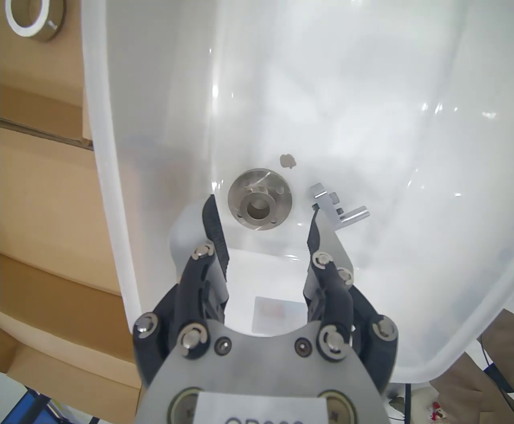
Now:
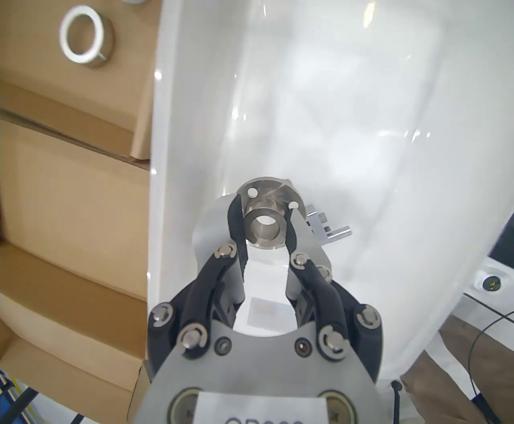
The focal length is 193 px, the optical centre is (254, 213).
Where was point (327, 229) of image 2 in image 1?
[339, 211]
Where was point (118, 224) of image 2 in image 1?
[99, 221]
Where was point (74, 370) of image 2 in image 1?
[82, 372]
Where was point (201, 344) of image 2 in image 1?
on the gripper
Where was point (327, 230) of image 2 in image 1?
[340, 212]
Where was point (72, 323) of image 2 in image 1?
[65, 333]
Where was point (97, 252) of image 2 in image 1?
[82, 254]
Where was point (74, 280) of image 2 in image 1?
[63, 285]
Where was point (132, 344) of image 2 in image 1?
[130, 351]
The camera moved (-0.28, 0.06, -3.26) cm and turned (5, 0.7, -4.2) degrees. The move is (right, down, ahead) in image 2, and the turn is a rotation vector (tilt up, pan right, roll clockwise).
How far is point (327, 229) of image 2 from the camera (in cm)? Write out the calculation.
Same point in image 1: (339, 211)
Lens distortion: small
Corrected for the turn = (339, 211) rotated by (-5, -0.7, 4.2) degrees = (336, 234)
Parallax in x = 336 - 327 = 9 px, too small to triangulate
Depth by eye ≈ 20.4 cm
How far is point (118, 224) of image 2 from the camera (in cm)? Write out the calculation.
Same point in image 1: (99, 221)
Lens distortion: too large to triangulate
Depth by eye ≈ 22.1 cm
